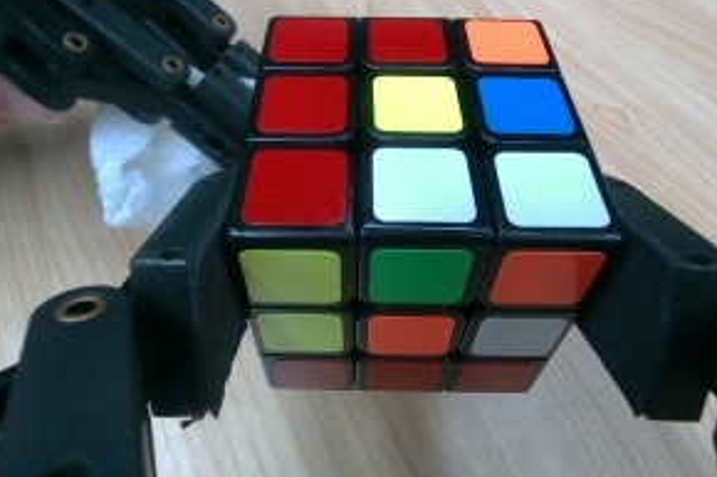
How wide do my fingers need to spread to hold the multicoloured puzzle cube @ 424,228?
approximately 48mm

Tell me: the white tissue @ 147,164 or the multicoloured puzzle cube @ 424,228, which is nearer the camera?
the multicoloured puzzle cube

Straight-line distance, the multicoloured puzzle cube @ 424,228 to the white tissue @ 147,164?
approximately 107mm

